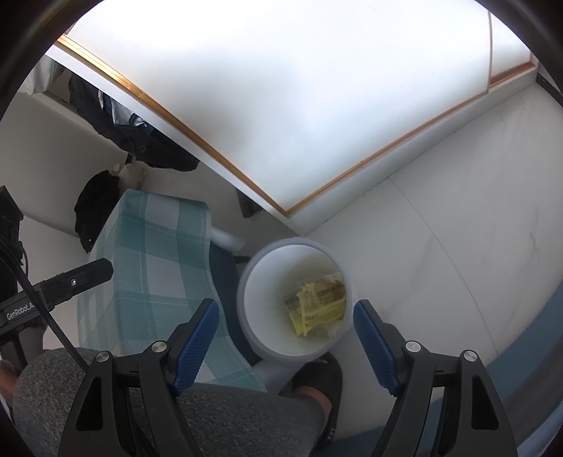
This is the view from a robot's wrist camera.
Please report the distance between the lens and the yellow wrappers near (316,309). approximately 45.1 cm
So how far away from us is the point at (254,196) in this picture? approximately 40.1 cm
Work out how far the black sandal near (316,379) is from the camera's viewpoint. approximately 40.4 cm
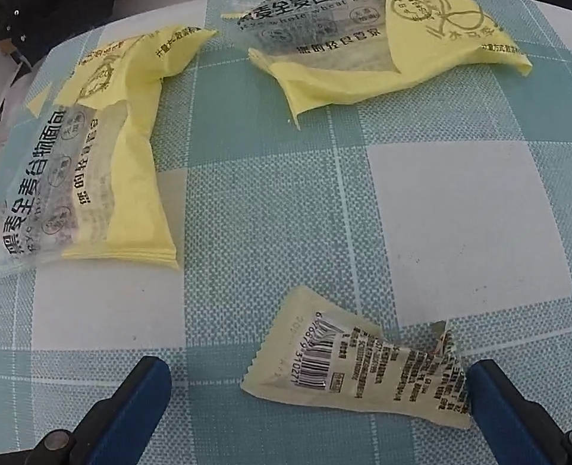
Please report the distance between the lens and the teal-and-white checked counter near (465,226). approximately 12.2 cm
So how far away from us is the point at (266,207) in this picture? approximately 13.3 cm
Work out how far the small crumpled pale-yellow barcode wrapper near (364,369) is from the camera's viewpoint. approximately 10.0 cm
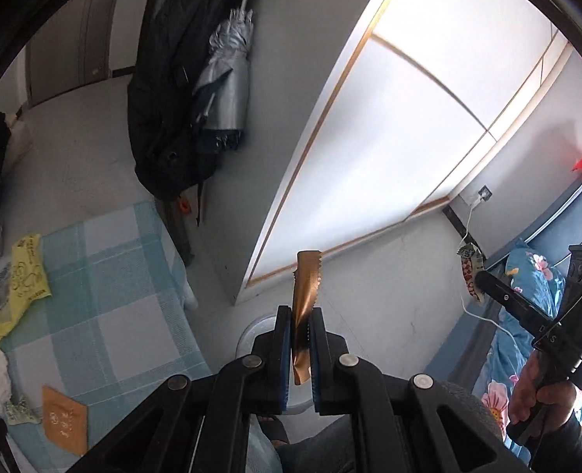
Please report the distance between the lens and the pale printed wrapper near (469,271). approximately 18.3 cm
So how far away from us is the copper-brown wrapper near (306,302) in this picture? approximately 10.6 cm
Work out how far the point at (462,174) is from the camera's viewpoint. approximately 104.6 cm
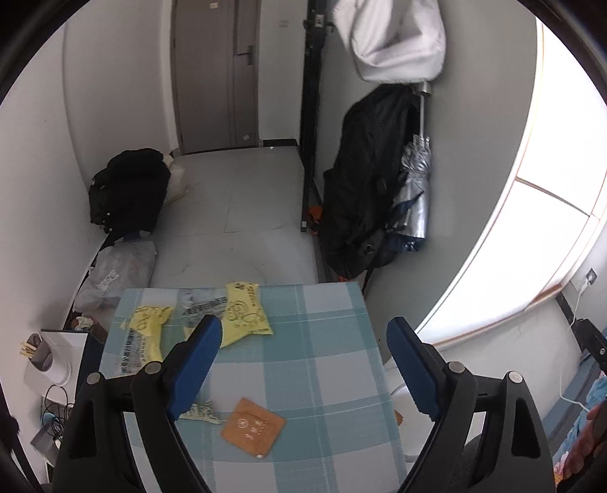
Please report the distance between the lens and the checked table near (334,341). approximately 31.6 cm
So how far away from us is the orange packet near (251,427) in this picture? approximately 21.7 cm
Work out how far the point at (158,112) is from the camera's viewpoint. approximately 156.8 cm
